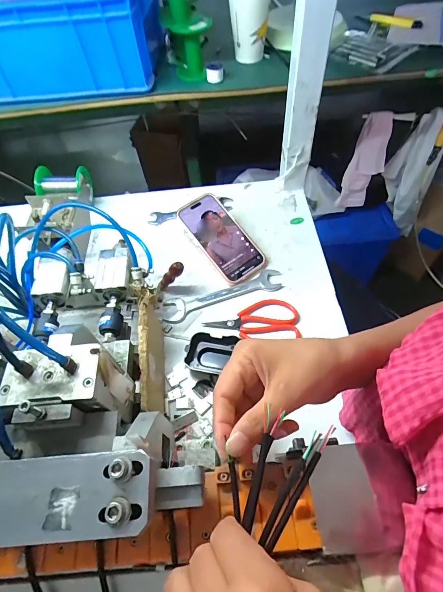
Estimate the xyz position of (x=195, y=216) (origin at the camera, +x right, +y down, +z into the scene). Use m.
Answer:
(-0.041, -0.124, 0.513)

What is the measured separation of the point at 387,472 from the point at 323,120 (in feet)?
3.377

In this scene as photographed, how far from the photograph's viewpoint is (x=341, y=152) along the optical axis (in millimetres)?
1131

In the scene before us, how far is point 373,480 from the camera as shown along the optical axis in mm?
246

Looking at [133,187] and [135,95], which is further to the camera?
[133,187]

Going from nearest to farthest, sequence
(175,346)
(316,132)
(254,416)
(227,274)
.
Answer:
(254,416) < (175,346) < (227,274) < (316,132)

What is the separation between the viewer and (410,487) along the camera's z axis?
0.243m

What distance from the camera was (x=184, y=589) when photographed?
15.7 cm

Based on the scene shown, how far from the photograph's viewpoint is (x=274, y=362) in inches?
9.36

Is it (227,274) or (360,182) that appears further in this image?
(360,182)

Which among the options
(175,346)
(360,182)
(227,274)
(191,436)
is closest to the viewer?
(191,436)

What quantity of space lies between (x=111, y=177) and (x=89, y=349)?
1738 millimetres

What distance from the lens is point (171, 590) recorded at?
0.162m

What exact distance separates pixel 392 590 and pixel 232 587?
134mm

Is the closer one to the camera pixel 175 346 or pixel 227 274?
pixel 175 346

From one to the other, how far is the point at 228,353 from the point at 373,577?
264mm

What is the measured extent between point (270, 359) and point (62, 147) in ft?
7.392

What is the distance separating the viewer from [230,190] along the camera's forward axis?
613mm

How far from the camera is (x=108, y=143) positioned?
1.924m

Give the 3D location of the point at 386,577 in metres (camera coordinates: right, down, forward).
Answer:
(0.105, 0.180, 0.208)

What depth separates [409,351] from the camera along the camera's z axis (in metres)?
0.248

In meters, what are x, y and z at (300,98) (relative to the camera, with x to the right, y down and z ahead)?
(0.111, -0.279, 0.460)

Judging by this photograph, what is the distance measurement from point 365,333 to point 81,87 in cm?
56.6
